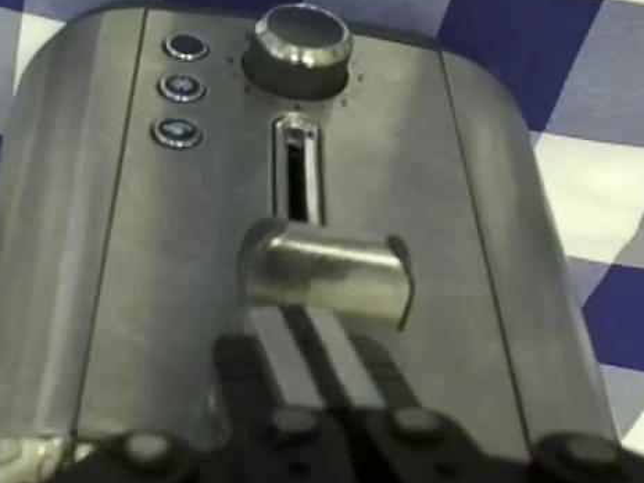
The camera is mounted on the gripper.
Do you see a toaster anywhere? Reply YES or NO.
YES.
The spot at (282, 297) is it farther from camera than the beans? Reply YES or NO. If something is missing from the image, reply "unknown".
unknown
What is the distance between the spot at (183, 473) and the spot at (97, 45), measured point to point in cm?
Roughly 17.8cm.
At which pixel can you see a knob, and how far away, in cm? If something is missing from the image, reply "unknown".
(303, 45), 25.7cm
